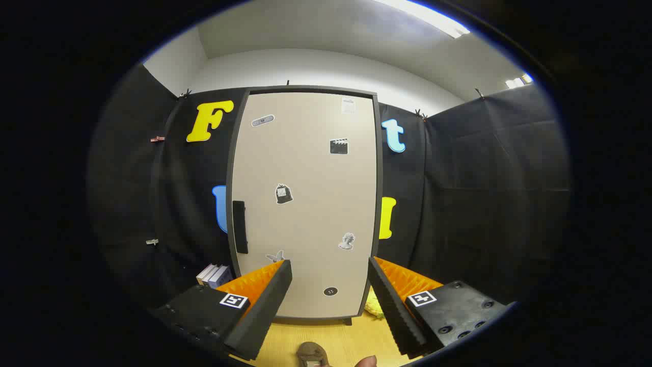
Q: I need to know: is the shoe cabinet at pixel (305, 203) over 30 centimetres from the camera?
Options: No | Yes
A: Yes
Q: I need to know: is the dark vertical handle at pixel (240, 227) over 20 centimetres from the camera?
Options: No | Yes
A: Yes
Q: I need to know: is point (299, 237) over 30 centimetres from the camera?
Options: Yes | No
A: Yes
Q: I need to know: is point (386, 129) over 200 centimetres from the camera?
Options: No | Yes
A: No
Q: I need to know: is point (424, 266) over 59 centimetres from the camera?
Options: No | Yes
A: Yes
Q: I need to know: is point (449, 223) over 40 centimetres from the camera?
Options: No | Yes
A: Yes
